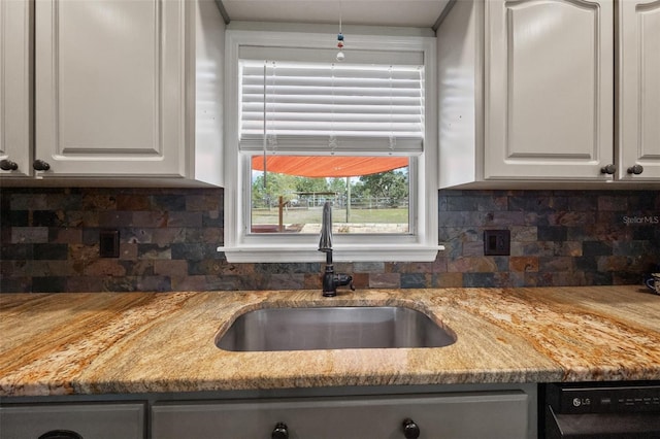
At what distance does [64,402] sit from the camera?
68 centimetres

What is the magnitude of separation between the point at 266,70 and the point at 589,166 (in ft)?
4.34

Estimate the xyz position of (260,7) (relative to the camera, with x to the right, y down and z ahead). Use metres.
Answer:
(-0.28, -0.86, 1.27)

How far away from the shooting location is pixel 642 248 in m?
1.46

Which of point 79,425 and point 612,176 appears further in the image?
point 612,176

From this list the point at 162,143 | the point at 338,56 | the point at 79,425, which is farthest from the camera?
the point at 338,56

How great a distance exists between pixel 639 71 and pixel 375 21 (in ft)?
3.24

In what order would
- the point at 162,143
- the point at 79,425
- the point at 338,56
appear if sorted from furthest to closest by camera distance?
the point at 338,56, the point at 162,143, the point at 79,425

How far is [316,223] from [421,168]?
563 mm

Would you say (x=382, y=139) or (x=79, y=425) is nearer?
(x=79, y=425)

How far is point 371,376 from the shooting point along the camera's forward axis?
2.18ft

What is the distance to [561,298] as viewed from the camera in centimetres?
124

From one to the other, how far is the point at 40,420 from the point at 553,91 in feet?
5.53

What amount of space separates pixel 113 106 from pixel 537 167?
1411mm

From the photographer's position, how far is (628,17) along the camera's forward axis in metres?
1.09

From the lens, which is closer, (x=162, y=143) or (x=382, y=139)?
(x=162, y=143)

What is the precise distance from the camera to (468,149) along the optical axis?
112cm

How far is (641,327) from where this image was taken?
930 mm

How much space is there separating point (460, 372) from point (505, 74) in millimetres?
963

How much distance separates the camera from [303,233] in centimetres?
149

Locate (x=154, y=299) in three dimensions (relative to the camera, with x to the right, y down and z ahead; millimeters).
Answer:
(-701, 319, 1244)

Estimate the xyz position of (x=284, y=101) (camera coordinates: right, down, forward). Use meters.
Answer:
(-0.21, -0.54, 1.41)

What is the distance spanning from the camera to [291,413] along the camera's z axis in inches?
27.2
